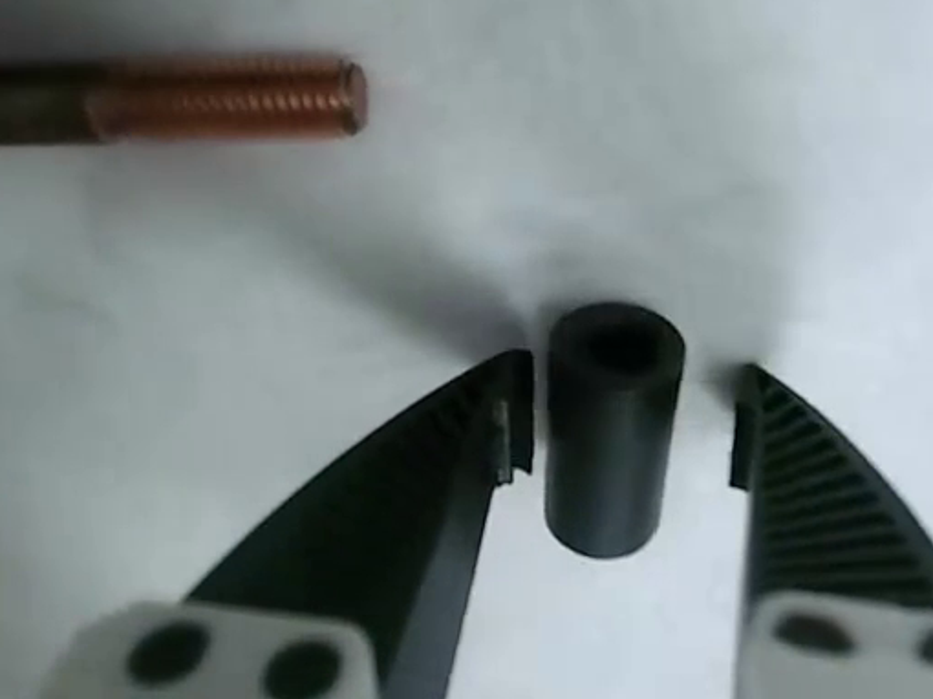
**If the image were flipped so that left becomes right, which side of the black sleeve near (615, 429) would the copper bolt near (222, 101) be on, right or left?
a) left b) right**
b) right

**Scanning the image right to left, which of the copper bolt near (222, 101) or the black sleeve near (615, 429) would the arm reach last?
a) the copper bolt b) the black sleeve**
a) the copper bolt

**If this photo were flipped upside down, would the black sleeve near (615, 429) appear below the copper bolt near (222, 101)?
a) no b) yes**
a) no

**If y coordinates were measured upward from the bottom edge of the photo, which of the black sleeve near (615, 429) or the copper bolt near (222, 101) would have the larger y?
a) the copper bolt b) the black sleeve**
a) the copper bolt

